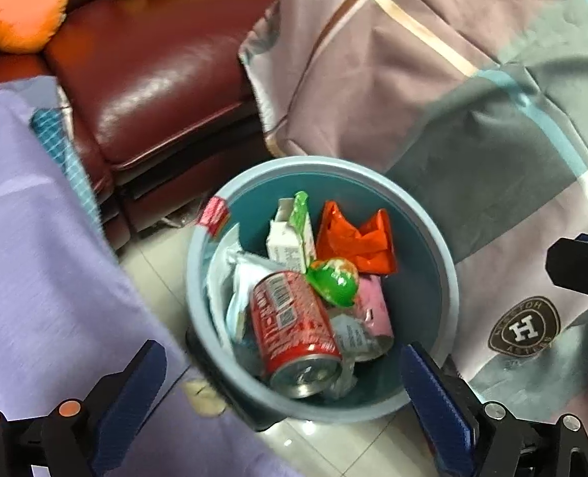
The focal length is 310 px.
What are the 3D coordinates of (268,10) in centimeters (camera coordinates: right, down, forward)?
(-3.5, -35.1, 38.5)

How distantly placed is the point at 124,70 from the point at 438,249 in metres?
0.451

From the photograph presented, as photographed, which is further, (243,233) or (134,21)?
(134,21)

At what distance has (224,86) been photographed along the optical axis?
413 millimetres

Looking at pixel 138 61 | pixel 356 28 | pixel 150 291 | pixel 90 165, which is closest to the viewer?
pixel 356 28

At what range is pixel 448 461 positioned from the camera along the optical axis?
6.1 cm

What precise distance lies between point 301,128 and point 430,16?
0.188 metres

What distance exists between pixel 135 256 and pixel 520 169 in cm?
71.7

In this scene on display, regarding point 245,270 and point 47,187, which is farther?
point 245,270

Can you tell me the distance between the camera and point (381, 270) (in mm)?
313

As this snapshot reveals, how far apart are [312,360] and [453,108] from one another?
0.239 m

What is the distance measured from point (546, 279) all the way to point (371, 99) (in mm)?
236

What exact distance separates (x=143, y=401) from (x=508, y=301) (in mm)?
282

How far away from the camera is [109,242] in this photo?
0.488 meters

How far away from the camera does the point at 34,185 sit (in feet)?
0.544

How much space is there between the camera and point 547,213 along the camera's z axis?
7.75 inches

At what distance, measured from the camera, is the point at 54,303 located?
128mm

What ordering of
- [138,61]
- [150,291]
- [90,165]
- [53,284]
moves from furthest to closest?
[150,291] > [138,61] > [90,165] > [53,284]

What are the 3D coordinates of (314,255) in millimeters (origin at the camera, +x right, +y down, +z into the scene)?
(22, 18, 326)

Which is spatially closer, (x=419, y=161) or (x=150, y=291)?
(x=419, y=161)

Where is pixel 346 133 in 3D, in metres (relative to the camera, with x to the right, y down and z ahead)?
(0.055, -0.110, 0.310)

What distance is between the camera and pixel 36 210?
15.6 cm

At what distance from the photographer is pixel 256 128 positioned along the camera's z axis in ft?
1.823
